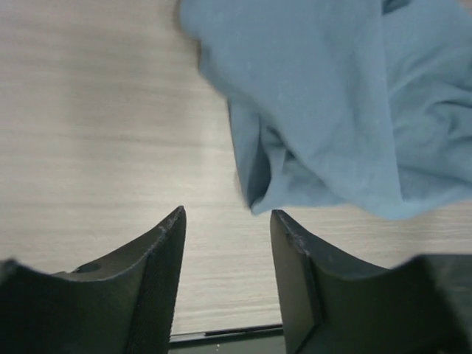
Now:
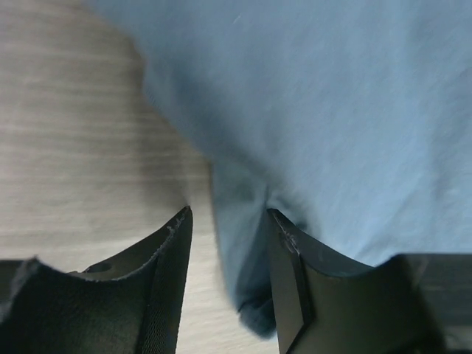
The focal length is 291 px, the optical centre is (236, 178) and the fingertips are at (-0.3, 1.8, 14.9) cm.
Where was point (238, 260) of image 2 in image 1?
[247, 169]
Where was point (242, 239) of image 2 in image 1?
[249, 153]
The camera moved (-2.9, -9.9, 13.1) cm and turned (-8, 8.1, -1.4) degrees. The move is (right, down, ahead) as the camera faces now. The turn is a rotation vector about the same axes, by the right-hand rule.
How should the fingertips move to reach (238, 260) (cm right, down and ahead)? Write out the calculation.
Same point in image 1: (247, 169)
Lens distortion: small
Corrected for the turn = (247, 169) rotated by (8, -8.1, 1.4) degrees = (206, 127)
Disparity in y = 127 − 260 = -133 px
Pixels from centre = 127 − 178 = -51 px
Depth = (focal length × move down − pixels from centre × move ahead) ÷ disparity = (291 × (-9.9) − (-51) × 13.1) ÷ (-133) = (-2880.9 − (-668.1)) ÷ (-133) = -2212.8 ÷ (-133) = 16.6 cm
Right of the camera = (x − centre x) × depth ÷ focal length = (238 − 236) × 16.6 ÷ 291 = 0.1 cm
Down from the camera = (y − centre y) × depth ÷ focal length = (260 − 178) × 16.6 ÷ 291 = 4.7 cm
Offset = (right, down, depth) − fingertips = (0.1, 4.7, 16.6) − (-0.3, 1.8, 14.9) = (0.4, 2.9, 1.7) cm
Between the fingers? no
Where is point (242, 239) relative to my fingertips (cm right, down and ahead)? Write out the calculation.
Same point in image 1: (249, 153)
Lens distortion: small
Corrected for the turn = (249, 153) rotated by (8, -8.1, 1.4) degrees = (209, 111)
Disparity in y = 111 − 239 = -128 px
Pixels from centre = 111 − 178 = -67 px
Depth = (focal length × move down − pixels from centre × move ahead) ÷ disparity = (291 × (-9.9) − (-67) × 13.1) ÷ (-128) = (-2880.9 − (-877.7)) ÷ (-128) = -2003.2 ÷ (-128) = 15.7 cm
Right of the camera = (x − centre x) × depth ÷ focal length = (242 − 236) × 15.7 ÷ 291 = 0.3 cm
Down from the camera = (y − centre y) × depth ÷ focal length = (239 − 178) × 15.7 ÷ 291 = 3.3 cm
Offset = (right, down, depth) − fingertips = (0.3, 3.3, 15.7) − (-0.3, 1.8, 14.9) = (0.6, 1.5, 0.8) cm
Between the fingers? maybe
